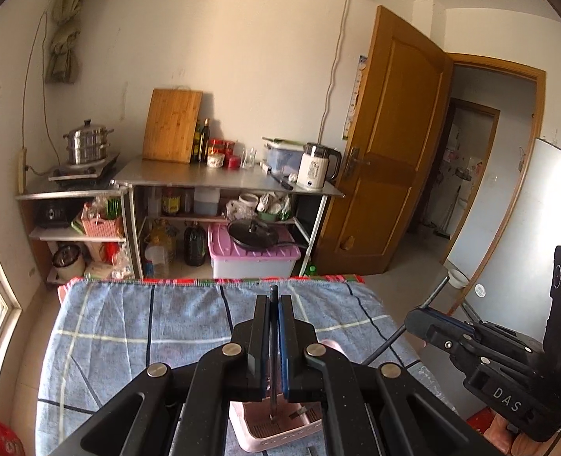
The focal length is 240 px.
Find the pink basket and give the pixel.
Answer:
(278, 432)

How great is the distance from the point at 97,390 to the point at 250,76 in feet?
5.21

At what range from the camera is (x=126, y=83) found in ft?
3.41

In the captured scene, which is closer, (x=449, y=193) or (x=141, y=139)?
(x=141, y=139)

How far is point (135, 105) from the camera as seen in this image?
1.13 m

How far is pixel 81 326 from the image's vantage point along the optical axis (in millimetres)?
327

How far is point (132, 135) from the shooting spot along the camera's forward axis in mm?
1211

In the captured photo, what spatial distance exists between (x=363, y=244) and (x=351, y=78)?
1.24 m

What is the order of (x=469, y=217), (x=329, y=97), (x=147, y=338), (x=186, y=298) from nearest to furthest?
(x=147, y=338) < (x=186, y=298) < (x=329, y=97) < (x=469, y=217)

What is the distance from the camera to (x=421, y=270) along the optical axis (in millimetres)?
2254

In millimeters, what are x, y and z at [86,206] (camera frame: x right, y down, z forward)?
(-1012, -129, 963)

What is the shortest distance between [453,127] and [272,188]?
3076 mm

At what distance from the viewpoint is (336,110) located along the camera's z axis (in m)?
1.54

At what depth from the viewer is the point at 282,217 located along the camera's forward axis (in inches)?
64.47

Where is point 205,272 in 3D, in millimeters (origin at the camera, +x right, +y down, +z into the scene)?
(-512, 298, 1573)

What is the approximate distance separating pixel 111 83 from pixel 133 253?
105.4cm

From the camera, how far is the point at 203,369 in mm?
68
